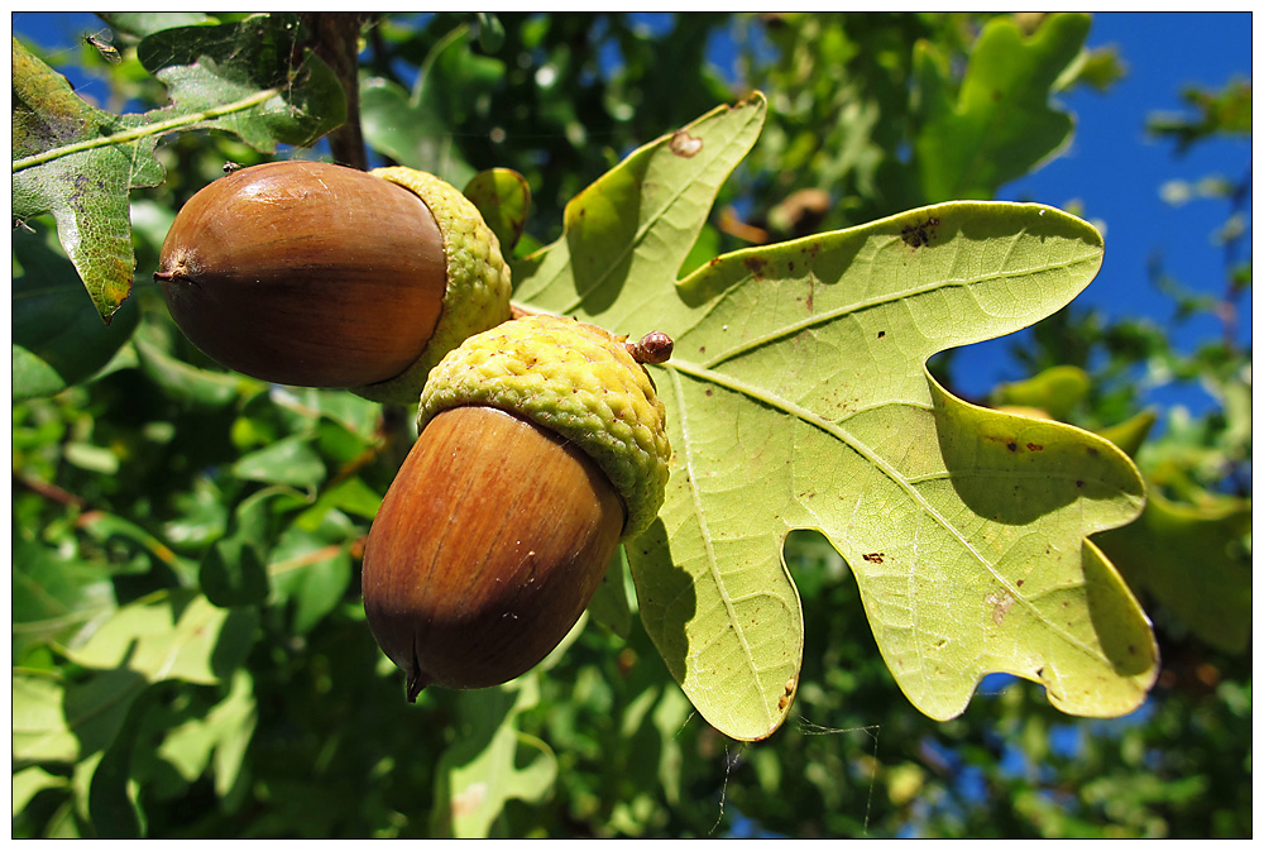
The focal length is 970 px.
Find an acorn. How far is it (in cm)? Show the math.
Position in the image: (513, 501)
Opposite edges: (407, 694), (604, 330)
Apparent size = √((604 − 407)² + (694 − 330)²) = 414 px
Physical size ≈ 2.8 cm
Depth = focal length × physical size ÷ apparent size = 970 × 2.8 ÷ 414 = 6.6 cm
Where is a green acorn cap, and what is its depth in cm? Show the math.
Position in the image: (566, 398)
Opposite edges: (465, 340), (668, 457)
Apparent size = √((668 − 465)² + (457 − 340)²) = 234 px
Physical size ≈ 1.6 cm
Depth = focal length × physical size ÷ apparent size = 970 × 1.6 ÷ 234 = 6.6 cm
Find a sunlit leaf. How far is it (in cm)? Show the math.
Position in the image: (855, 443)
Opposite edges: (607, 175), (1102, 711)
Apparent size = √((1102 − 607)² + (711 − 175)²) = 730 px
Physical size ≈ 5.5 cm
Depth = focal length × physical size ÷ apparent size = 970 × 5.5 ÷ 730 = 7.3 cm
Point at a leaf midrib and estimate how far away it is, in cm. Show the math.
Position in the image: (869, 457)
Opposite edges: (664, 366), (1100, 654)
Apparent size = √((1100 − 664)² + (654 − 366)²) = 523 px
Physical size ≈ 4.1 cm
Depth = focal length × physical size ÷ apparent size = 970 × 4.1 ÷ 523 = 7.6 cm
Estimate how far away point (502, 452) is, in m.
0.065
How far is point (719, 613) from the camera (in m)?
0.073
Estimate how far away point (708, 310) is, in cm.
8.0
